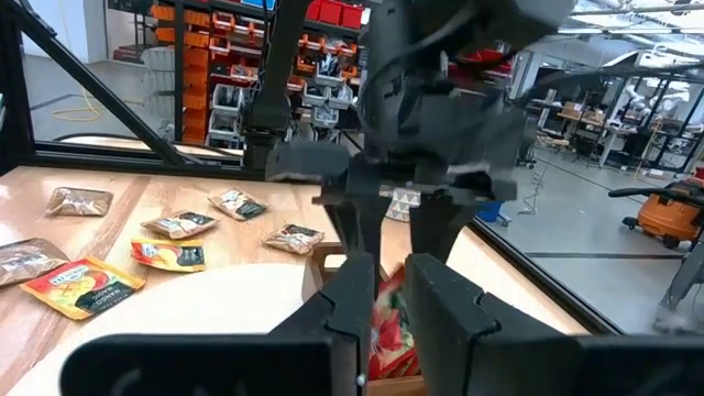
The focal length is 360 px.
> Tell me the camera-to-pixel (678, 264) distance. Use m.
Depth: 2.73 m.
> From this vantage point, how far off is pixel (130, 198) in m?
Roughly 0.51 m.
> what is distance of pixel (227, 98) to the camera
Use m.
I'd estimate 2.06 m.
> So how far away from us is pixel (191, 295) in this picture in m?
Close to 0.35 m.
